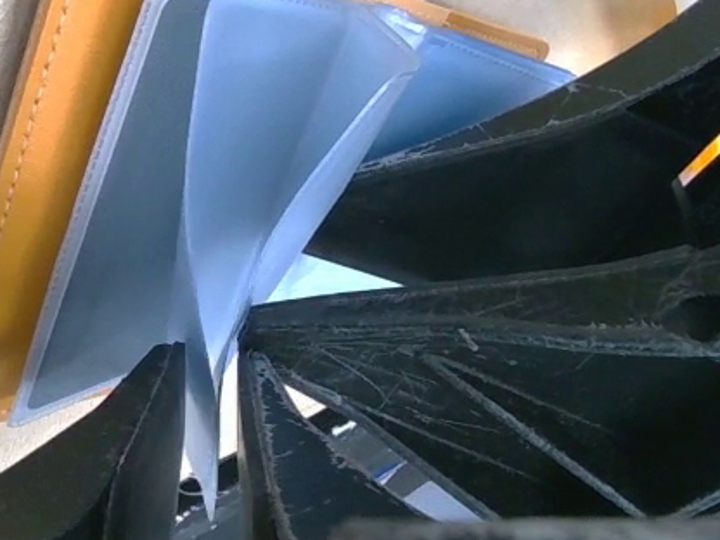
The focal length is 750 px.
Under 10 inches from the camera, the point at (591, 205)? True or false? true
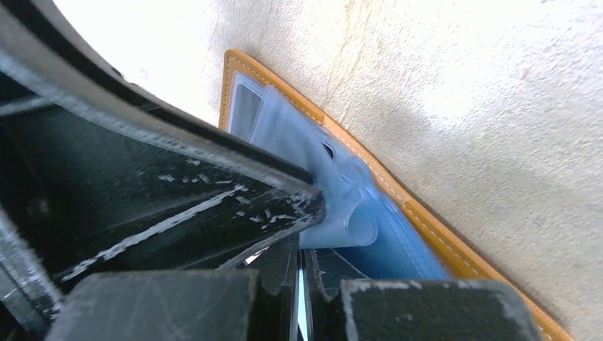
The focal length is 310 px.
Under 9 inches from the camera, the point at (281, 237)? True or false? true
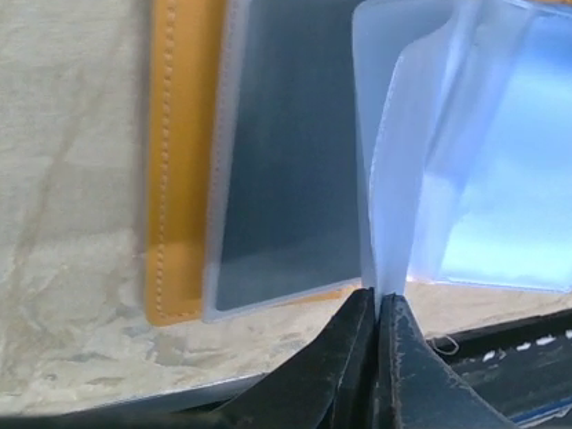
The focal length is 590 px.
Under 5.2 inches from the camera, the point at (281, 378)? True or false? true
